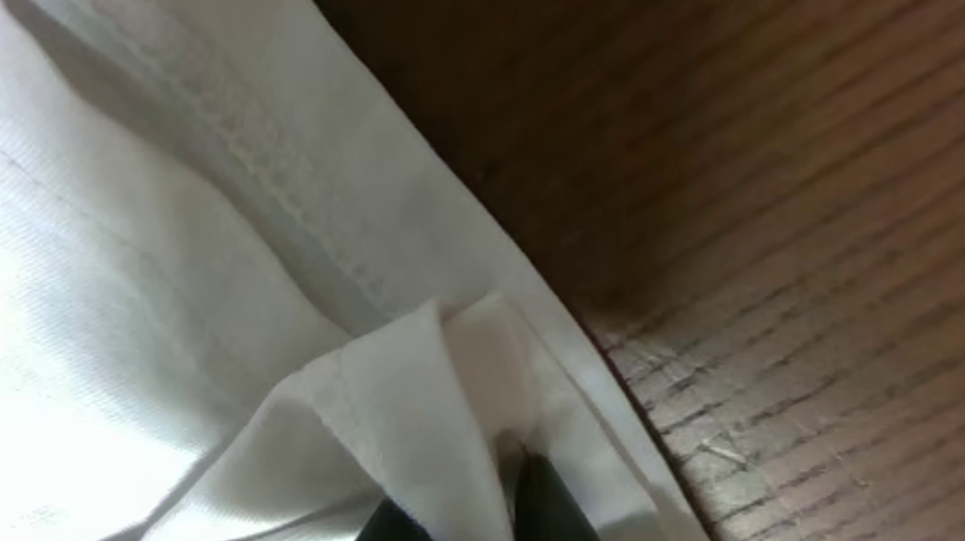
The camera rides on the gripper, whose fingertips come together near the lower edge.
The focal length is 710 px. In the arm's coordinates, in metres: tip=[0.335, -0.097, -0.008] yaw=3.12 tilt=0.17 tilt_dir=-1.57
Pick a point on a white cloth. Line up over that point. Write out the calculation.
White cloth: pixel (127, 198)
Where the gripper would land: (478, 516)
Error right in the image ≈ -0.043 m
Error up in the image ≈ 0.043 m
Image right, in the arm's axes = (cos(yaw), sin(yaw)) = (cos(3.12), sin(3.12)) = (-1.000, 0.022)
Image up, in the arm's axes = (-sin(yaw), cos(yaw)) = (-0.022, -1.000)
Move = error right × image right + error up × image up = -0.043 × (-1.000, 0.022) + 0.043 × (-0.022, -1.000) = (0.042, -0.044) m
Goal = tip + move = (0.335, -0.097) + (0.042, -0.044) = (0.377, -0.141) m
Length of the move = √(0.042² + (-0.044)²) = 0.061 m
Lined up before the move (within 0.02 m)? 0.061 ≥ 0.02, so no
